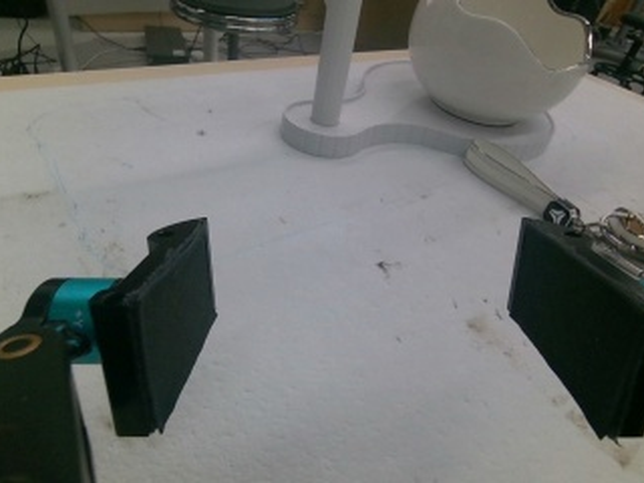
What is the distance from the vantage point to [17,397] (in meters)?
0.06

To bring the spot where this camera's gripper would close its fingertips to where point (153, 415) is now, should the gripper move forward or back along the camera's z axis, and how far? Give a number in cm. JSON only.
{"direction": "back", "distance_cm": 3.9}

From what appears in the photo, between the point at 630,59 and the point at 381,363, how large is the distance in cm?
336.5

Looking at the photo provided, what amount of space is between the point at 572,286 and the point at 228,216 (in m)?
0.18

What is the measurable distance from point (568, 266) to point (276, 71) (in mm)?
365

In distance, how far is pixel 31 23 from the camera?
1.94m

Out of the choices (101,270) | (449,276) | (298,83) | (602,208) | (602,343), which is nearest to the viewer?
(602,343)

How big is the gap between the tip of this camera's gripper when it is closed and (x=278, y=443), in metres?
0.07

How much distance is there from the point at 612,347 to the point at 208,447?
118 mm

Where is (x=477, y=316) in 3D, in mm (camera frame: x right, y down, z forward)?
(72, 35, 202)

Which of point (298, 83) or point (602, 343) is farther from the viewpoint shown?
point (298, 83)

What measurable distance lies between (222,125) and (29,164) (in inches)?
4.65

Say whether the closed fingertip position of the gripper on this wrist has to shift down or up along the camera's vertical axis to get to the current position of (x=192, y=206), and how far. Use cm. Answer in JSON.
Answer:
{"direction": "up", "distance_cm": 2.6}

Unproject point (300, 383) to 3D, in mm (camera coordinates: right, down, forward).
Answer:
(-8, 52, 162)

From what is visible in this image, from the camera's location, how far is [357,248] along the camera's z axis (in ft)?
0.74

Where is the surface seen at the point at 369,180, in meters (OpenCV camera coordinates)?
(0.030, -0.039, 0.280)

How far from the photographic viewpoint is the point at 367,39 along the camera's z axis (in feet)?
7.76

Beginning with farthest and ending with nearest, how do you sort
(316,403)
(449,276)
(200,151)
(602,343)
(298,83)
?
(298,83) > (200,151) > (449,276) > (316,403) > (602,343)

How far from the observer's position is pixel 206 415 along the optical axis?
14.6cm

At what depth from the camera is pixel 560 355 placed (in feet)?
0.28

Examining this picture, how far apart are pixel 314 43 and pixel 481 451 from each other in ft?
8.39

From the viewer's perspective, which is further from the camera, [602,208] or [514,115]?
[514,115]

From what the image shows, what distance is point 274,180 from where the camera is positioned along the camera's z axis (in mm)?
262

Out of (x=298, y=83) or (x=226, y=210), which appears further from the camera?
(x=298, y=83)

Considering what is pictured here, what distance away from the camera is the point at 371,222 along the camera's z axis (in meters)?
0.24

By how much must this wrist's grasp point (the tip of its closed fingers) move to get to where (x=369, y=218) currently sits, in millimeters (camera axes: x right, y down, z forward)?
(17, -21, 135)

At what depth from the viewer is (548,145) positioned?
37.1 cm
